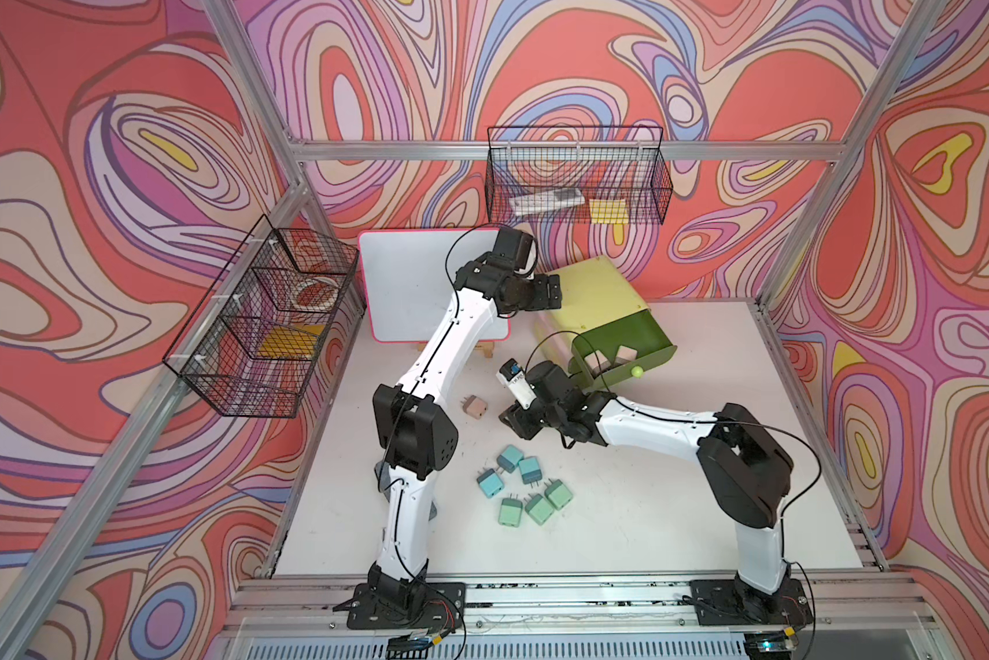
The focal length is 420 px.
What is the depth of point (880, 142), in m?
0.840
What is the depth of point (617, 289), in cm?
94.5
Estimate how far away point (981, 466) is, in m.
0.643
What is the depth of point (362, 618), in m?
0.732
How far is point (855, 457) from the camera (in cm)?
91.1
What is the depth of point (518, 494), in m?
0.871
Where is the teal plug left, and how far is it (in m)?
(489, 480), 0.874 m
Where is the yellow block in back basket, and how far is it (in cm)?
(602, 208), 92.3 cm
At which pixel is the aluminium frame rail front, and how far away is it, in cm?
(313, 603), 76.2 cm
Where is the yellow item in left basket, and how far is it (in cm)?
(278, 341), 72.8 cm
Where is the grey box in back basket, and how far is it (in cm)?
(559, 197), 90.1 cm
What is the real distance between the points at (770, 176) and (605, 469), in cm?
76.9
